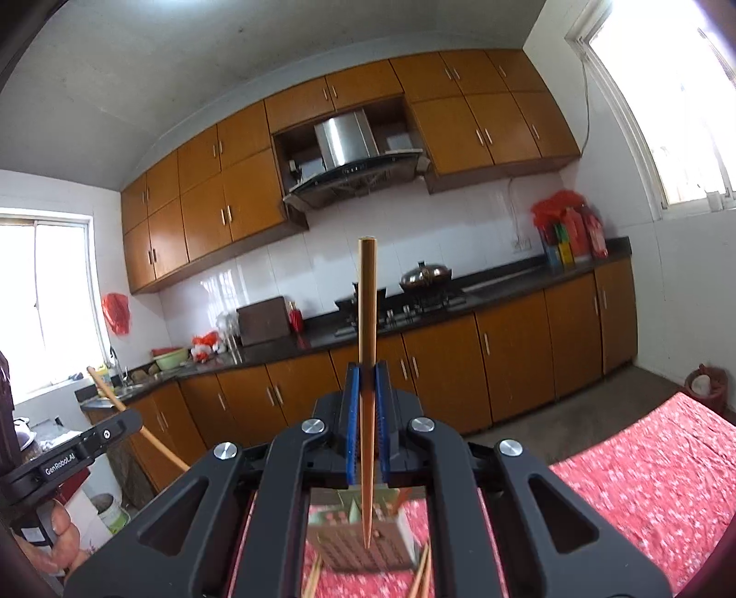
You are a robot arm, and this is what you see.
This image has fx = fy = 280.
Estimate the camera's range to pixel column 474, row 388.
Depth: 1.357 m.
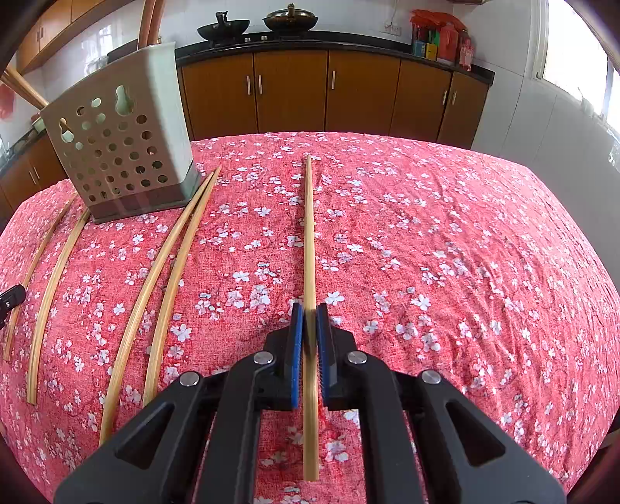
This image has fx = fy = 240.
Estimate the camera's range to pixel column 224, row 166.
Depth: 0.233 m.
